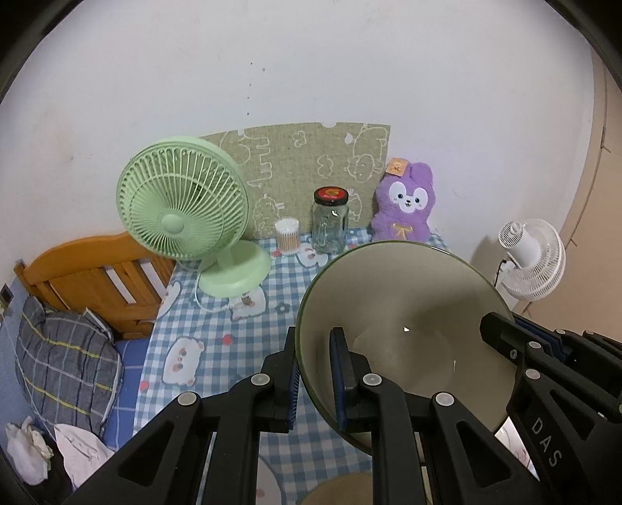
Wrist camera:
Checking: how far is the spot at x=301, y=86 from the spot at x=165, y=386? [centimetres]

Looks like 60.3 centimetres.

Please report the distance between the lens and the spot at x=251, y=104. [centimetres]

Approximately 37.7 centimetres.

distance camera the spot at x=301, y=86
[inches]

Close to 14.4 inches.

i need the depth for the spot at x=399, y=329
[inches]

Maybe 6.2 inches.

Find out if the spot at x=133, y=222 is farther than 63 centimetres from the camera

no

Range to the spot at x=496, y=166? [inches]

I'd say 20.3 inches.

